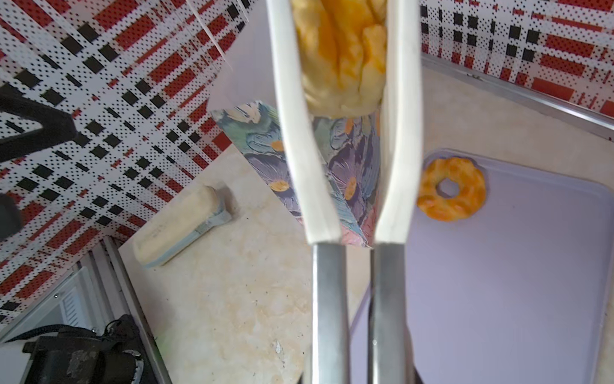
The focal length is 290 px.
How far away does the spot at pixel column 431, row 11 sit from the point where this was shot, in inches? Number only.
22.0
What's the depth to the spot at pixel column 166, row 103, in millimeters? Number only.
661
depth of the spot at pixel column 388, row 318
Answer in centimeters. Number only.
5.9
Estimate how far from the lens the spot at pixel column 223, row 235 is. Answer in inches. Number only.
22.8
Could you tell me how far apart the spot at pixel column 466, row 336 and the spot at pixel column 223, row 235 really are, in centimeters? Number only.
44.5
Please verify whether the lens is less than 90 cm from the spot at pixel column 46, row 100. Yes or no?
yes
